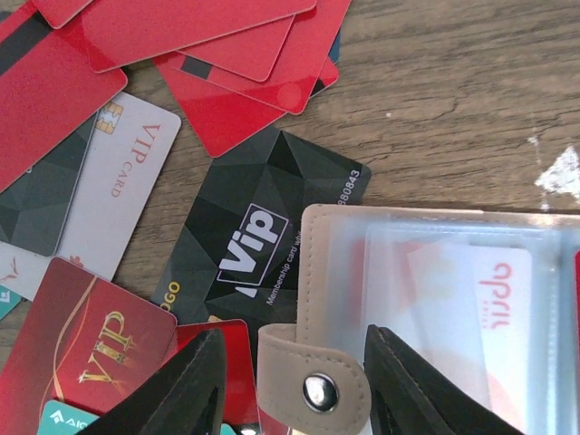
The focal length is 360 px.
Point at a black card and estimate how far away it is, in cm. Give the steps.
Pixel: (232, 266)
Opposite edges: (224, 319), (304, 140)
Apparent size = sqrt((304 - 224)^2 + (319 - 140)^2) = 196 px
Real size: about 6.9 cm
Distance = focal length * real size / apparent size = 360 * 6.9 / 196 = 12.7 cm
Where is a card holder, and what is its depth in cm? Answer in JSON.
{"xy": [502, 267], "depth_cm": 10.6}
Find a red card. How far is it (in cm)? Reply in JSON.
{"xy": [91, 342], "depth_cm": 12.9}
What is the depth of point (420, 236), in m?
0.106
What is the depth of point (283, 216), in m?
0.124
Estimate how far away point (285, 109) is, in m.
0.124
